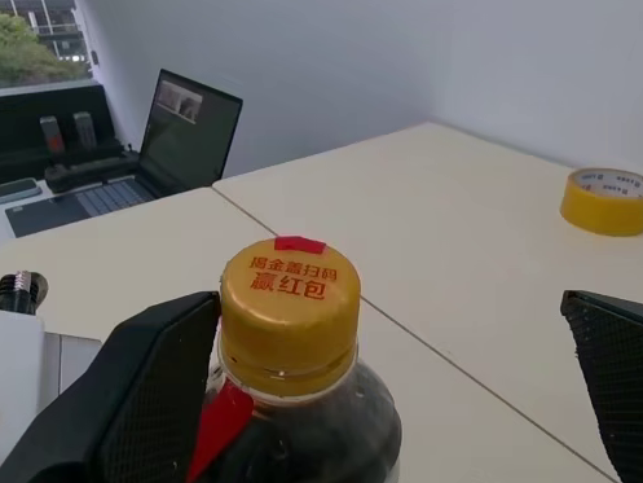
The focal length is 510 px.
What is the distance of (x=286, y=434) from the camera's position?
0.100m

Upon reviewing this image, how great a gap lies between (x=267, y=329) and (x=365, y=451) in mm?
39

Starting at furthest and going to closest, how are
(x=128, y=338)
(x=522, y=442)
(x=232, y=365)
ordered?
(x=522, y=442)
(x=232, y=365)
(x=128, y=338)

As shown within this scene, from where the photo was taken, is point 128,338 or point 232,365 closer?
point 128,338

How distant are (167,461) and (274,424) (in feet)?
0.099

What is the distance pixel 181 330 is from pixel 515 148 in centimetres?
65.4

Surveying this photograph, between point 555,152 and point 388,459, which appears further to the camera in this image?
point 555,152

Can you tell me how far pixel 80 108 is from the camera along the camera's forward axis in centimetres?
140.7

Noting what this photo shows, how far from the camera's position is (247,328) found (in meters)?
0.091

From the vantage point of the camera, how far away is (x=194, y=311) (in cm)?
8.6

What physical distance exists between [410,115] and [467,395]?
21.82 inches

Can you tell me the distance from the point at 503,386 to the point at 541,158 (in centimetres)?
41.4

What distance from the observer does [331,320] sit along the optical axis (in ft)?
0.306

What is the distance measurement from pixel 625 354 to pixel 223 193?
520mm

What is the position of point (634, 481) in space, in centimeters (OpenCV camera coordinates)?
(4.9, 3.8, 7.7)

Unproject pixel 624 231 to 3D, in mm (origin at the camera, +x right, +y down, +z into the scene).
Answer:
(277, -10, 453)

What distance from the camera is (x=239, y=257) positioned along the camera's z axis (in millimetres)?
93

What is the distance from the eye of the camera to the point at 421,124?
0.761 meters

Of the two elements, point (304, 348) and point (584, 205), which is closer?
point (304, 348)

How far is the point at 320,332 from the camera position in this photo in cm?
9.3

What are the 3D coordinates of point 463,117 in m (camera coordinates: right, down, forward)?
(0.198, -0.172, 0.706)

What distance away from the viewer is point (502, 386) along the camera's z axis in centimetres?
30.3

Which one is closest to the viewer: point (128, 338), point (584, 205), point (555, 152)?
point (128, 338)
